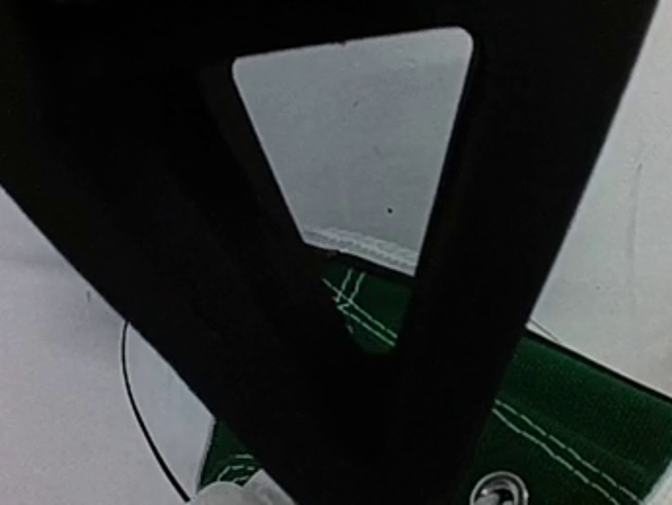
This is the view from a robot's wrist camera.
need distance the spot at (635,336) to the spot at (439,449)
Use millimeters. 92 millimeters
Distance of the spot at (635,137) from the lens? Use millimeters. 155 millimeters
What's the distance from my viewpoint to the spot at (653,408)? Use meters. 0.11 meters
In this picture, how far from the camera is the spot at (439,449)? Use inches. 3 inches
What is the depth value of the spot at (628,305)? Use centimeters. 15 centimeters
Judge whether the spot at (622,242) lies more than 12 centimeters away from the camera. yep
